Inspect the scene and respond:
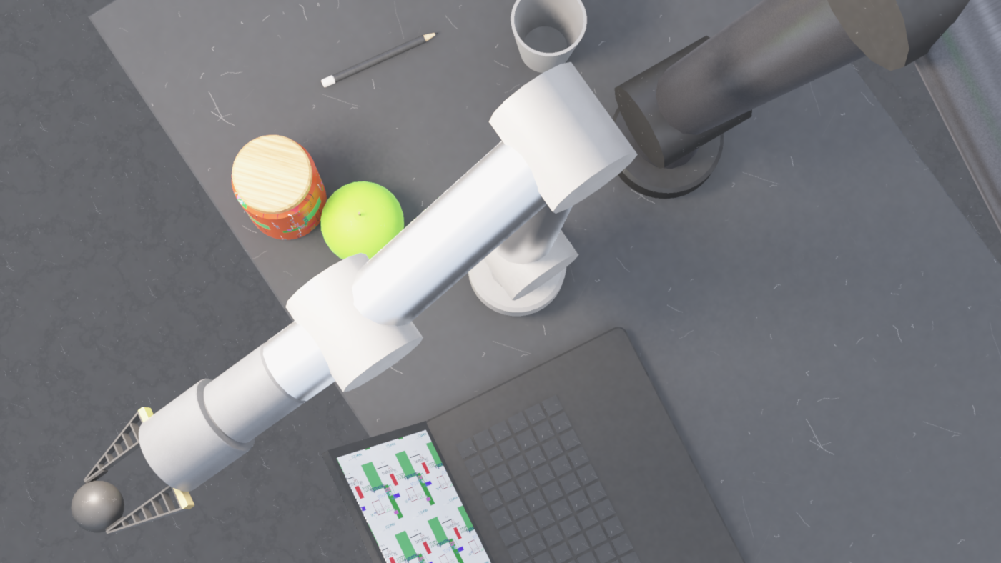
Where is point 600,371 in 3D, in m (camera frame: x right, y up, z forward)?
(0.099, -0.089, 1.584)

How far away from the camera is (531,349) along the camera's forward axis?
1599 mm

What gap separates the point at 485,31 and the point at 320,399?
98.1 centimetres

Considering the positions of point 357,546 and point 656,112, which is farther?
point 357,546

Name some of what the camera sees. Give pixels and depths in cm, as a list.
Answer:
- jar (279, 186): 148.9 cm
- pen (377, 59): 163.6 cm

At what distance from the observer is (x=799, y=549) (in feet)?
5.15

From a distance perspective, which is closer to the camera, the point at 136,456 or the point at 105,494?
the point at 105,494

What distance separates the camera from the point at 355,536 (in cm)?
245.2

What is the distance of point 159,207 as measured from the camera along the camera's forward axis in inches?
99.65

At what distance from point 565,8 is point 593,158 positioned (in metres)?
0.52

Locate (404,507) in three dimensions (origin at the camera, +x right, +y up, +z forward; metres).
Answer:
(-0.088, -0.206, 1.451)

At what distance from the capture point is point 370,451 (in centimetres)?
144.8

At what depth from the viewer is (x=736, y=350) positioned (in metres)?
1.60

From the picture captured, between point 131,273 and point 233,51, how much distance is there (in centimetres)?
94.9

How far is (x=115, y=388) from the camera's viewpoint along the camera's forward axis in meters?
2.48

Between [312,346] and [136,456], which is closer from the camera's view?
[312,346]

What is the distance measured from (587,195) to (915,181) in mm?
584

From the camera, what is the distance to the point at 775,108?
1.64 metres
